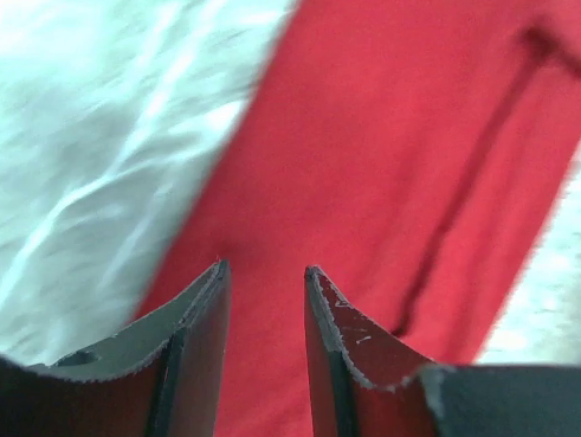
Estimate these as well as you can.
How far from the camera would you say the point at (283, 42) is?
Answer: The camera is 7.6 in from the point at (283, 42).
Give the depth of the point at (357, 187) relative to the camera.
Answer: Somewhere near 9.3 in.
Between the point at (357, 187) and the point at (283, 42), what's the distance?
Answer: Roughly 3.2 in in a straight line.
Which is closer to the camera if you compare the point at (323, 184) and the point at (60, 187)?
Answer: The point at (60, 187), by the look of it.
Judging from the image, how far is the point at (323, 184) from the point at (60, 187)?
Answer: My estimate is 4.6 in.
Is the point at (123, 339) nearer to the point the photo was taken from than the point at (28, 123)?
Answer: yes
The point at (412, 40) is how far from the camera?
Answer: Maybe 9.1 in.
